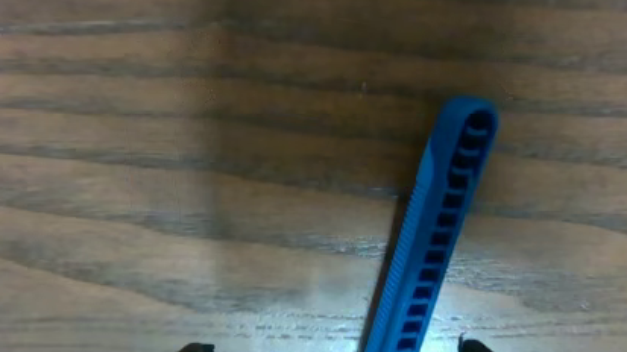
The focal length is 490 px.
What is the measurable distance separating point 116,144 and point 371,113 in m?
0.061

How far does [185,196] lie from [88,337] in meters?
0.049

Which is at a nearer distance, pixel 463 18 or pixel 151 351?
pixel 463 18

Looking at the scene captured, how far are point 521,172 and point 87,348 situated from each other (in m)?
0.119

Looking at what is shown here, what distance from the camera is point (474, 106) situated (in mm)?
98

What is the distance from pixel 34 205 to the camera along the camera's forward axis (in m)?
0.124

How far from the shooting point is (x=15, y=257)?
0.127m

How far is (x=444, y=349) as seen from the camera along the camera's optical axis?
0.399 ft

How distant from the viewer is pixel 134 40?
0.373ft

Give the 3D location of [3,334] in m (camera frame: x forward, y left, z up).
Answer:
(0.132, 0.084, -0.043)

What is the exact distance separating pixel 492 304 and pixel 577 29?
6.5 centimetres

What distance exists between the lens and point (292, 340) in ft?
0.410

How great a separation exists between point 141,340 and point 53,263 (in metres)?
0.030

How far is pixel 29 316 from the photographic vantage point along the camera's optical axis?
5.14 inches

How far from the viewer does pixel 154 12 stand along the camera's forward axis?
0.112 m

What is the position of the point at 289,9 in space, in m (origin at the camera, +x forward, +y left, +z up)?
(0.109, 0.005, 0.036)

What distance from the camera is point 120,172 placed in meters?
0.120

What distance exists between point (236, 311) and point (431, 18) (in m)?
0.084

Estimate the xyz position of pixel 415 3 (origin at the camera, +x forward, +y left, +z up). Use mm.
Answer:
(107, -22, 37)
